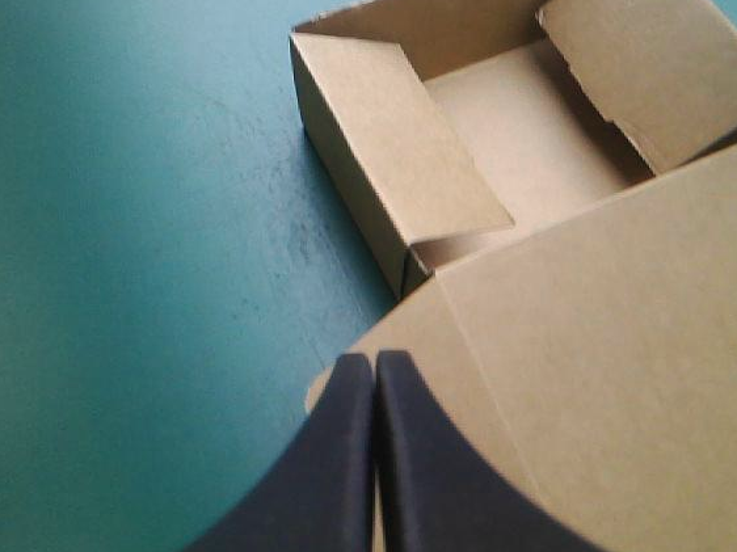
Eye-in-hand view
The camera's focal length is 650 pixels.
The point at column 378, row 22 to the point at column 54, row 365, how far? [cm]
32.8 cm.
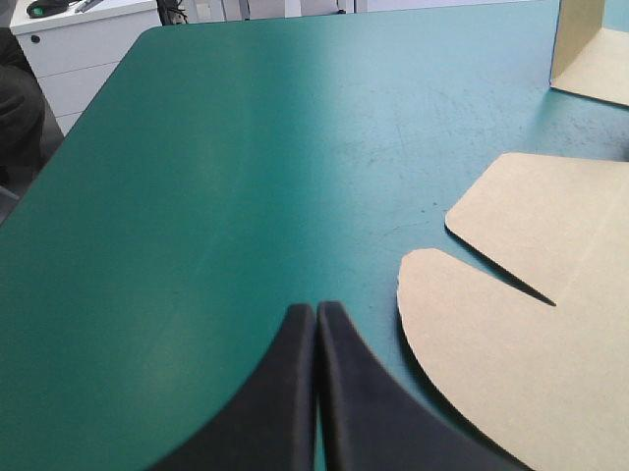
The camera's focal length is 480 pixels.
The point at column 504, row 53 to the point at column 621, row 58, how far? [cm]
12.6 cm.
